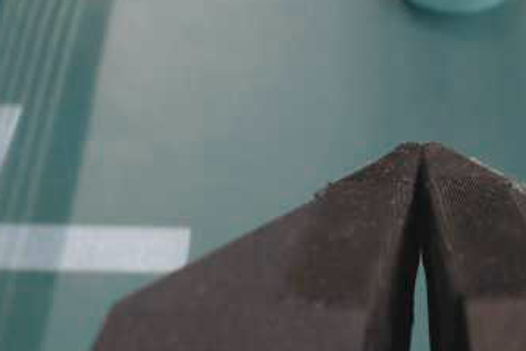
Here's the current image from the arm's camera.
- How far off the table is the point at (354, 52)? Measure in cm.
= 0.0
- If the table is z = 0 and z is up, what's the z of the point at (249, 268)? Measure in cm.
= 20.5
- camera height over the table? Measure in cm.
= 27.0
